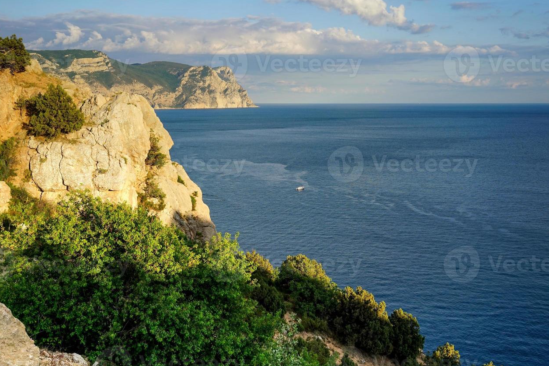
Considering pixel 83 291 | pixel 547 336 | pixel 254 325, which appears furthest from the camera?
pixel 547 336

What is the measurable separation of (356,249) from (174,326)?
186ft

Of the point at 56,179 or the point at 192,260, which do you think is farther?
the point at 56,179

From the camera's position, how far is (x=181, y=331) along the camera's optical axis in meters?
16.9

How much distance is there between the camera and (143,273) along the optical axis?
1909 centimetres

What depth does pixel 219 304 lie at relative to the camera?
20.9 metres

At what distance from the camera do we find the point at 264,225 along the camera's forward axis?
79.6 meters

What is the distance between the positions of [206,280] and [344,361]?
56.2 ft

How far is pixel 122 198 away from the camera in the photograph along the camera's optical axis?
38.0 meters

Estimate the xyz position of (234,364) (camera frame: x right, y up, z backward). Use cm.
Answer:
(-174, -782, -1800)

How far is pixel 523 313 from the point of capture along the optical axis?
5353cm

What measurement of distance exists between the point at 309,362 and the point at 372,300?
2074 cm

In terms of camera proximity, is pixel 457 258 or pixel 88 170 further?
pixel 457 258

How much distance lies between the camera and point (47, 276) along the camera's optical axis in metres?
17.4

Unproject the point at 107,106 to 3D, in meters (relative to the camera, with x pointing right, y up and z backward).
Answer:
(-16.46, 7.56, -40.21)

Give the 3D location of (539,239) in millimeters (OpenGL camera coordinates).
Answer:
(45563, -9699, -73391)

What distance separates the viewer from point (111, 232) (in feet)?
66.5

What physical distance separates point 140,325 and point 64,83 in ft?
105

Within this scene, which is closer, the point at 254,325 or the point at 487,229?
the point at 254,325

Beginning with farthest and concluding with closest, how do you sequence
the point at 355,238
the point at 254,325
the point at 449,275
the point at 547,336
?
the point at 355,238 → the point at 449,275 → the point at 547,336 → the point at 254,325

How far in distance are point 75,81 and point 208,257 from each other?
32251 mm

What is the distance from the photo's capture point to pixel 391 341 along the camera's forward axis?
129ft

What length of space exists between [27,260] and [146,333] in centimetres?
659
